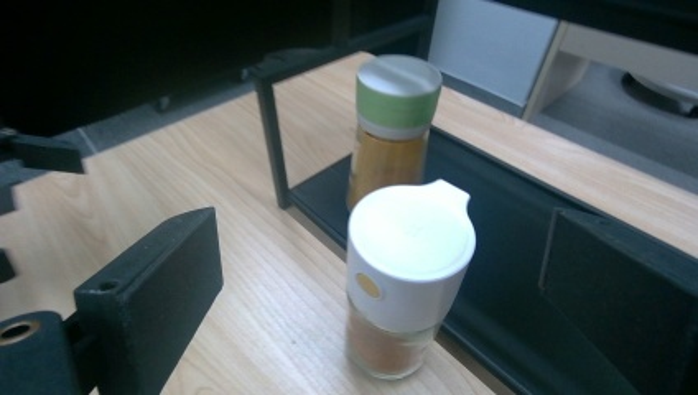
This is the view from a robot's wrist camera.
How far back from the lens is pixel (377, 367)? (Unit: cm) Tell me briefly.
About 24.5 cm from the camera.
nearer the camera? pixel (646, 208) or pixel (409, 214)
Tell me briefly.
Pixel (409, 214) is in front.
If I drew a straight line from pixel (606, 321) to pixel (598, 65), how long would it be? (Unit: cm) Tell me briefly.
Around 262.9 cm, point to point.
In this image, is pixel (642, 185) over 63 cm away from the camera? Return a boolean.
False
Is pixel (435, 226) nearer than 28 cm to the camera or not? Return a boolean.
True
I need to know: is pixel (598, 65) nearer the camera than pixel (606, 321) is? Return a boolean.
False
